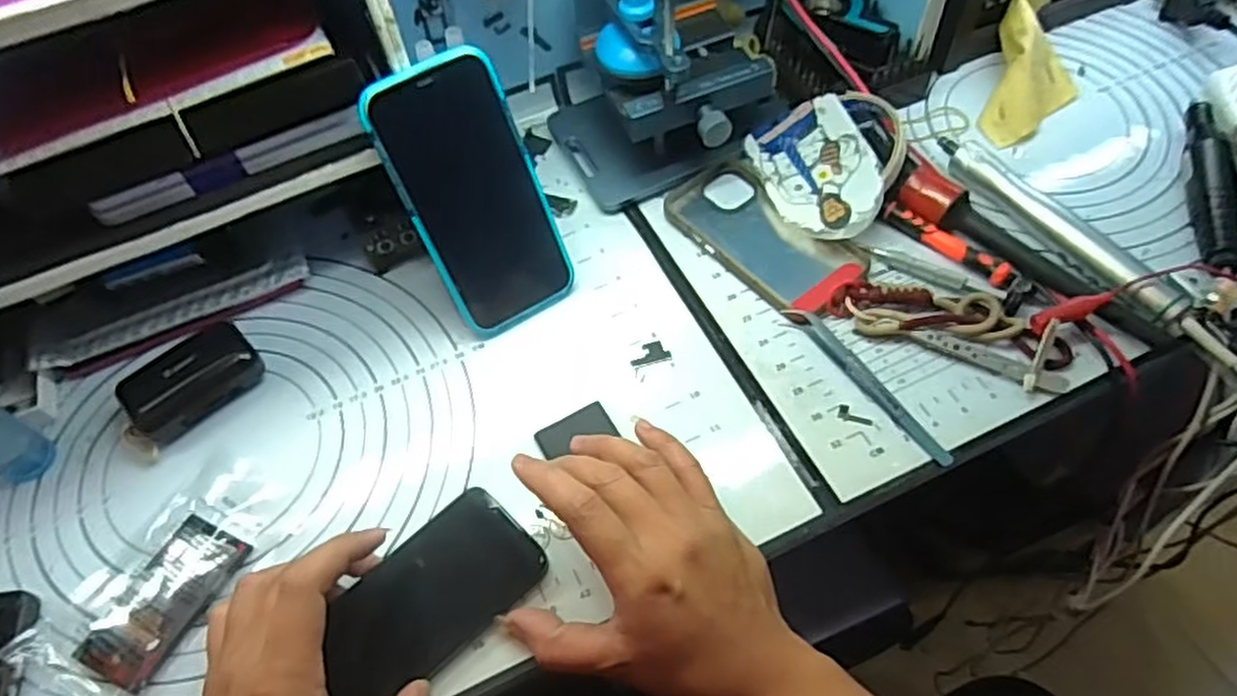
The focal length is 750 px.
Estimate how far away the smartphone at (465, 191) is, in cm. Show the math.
Opposite edges: (412, 65), (537, 314)
Physical size across the view ≈ 16.1 cm
Size in the image = √((537 - 412)² + (314 - 65)²) = 279 px
Depth = focal length × physical size / size in the image = 750 × 16.1 / 279 = 43.3 cm
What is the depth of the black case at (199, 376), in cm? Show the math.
Opposite edges: (129, 432), (255, 349)
Physical size across the view ≈ 9.0 cm
Size in the image = √((255 - 129)² + (432 - 349)²) = 151 px
Depth = focal length × physical size / size in the image = 750 × 9.0 / 151 = 44.7 cm
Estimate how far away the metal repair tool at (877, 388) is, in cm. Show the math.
Opposite edges: (794, 309), (950, 464)
Physical size across the view ≈ 12.8 cm
Size in the image = √((950 - 794)² + (464 - 309)²) = 220 px
Depth = focal length × physical size / size in the image = 750 × 12.8 / 220 = 43.6 cm
